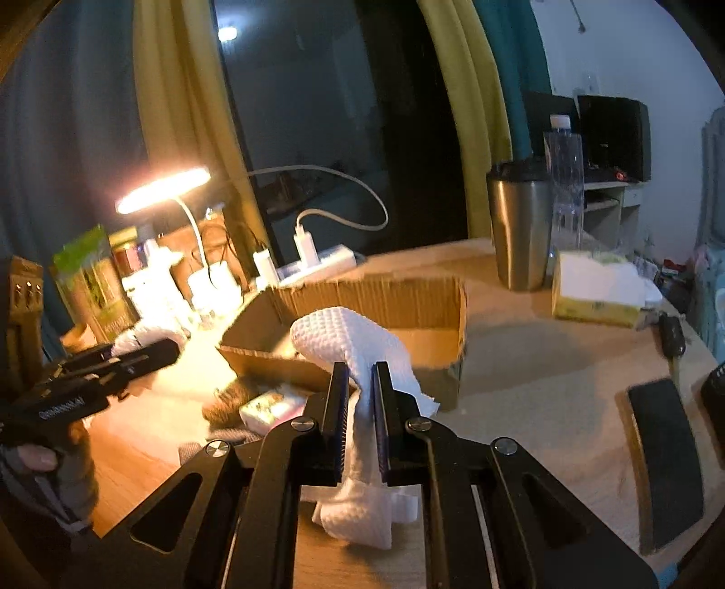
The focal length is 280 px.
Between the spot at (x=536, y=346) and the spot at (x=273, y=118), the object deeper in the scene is the spot at (x=273, y=118).
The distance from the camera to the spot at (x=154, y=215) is 22 in.
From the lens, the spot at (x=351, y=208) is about 35 in away.
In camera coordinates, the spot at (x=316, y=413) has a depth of 3 in.
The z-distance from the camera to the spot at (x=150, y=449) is 9 in.
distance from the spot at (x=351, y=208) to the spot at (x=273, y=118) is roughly 15 in
